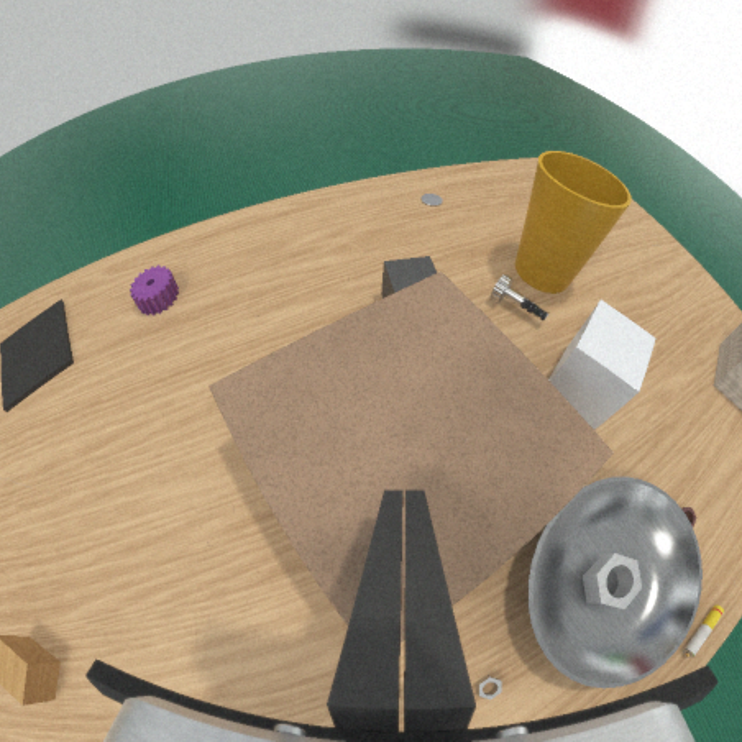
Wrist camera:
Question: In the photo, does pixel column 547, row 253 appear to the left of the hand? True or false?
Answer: false

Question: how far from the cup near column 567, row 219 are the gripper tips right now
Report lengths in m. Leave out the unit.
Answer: 0.230

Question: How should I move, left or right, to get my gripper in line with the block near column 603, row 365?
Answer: right

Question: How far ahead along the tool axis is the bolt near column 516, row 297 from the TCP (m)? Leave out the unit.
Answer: 0.192

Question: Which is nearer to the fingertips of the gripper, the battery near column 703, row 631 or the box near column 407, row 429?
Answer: box

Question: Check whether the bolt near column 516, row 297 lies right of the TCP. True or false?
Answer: true

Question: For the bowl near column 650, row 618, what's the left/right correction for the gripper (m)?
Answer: 0.160 to the right

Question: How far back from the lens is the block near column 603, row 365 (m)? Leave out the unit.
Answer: 0.215

